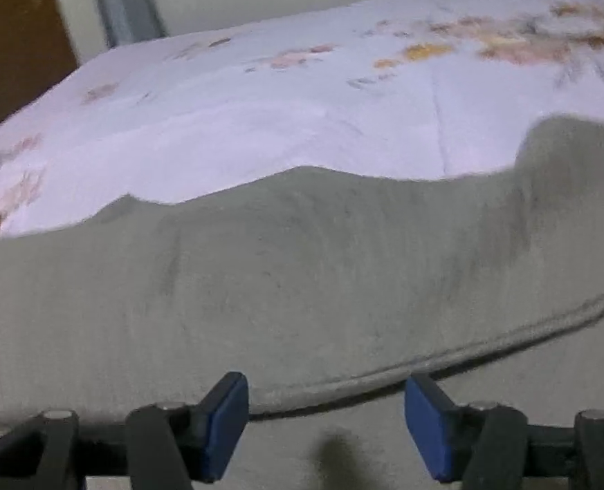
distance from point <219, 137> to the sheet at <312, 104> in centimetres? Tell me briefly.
Looks like 10.9cm.
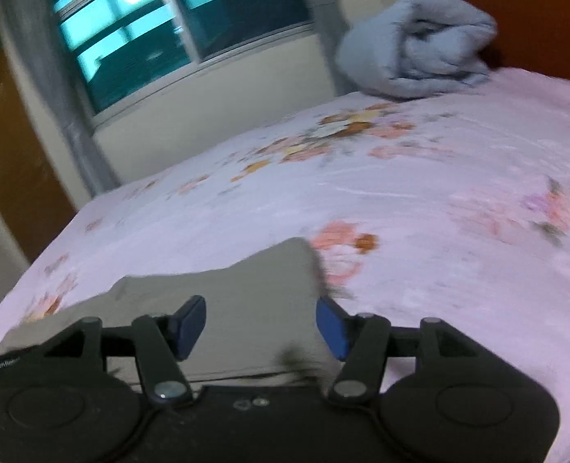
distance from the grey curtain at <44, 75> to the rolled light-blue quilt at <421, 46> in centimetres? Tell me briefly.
Looks like 202.5cm.
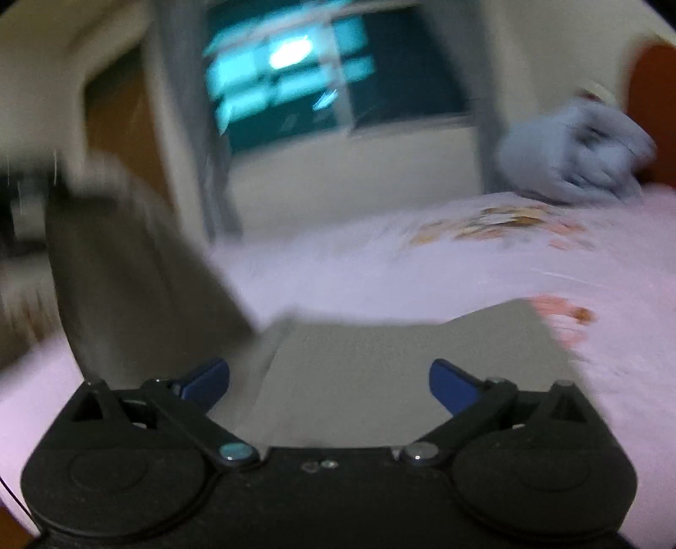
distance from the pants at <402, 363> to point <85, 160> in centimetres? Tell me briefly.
Looks like 288.8cm.
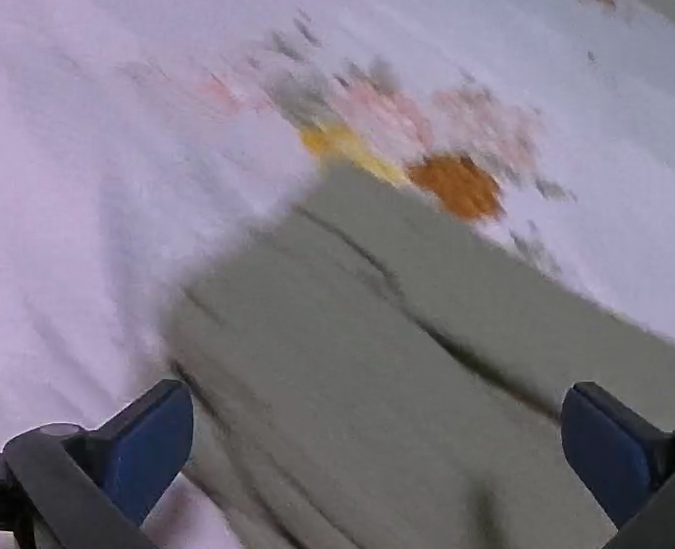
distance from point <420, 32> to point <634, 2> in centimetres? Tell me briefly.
Looks like 74.4cm.
